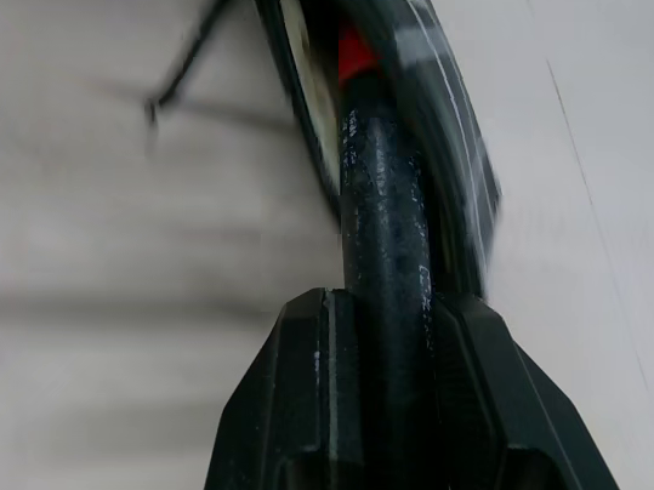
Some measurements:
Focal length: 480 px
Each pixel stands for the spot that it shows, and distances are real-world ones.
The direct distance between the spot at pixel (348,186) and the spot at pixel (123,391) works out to 3.2 in.
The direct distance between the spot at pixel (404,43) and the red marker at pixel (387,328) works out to 2.2 in.
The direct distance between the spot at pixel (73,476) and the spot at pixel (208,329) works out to 1.9 in.
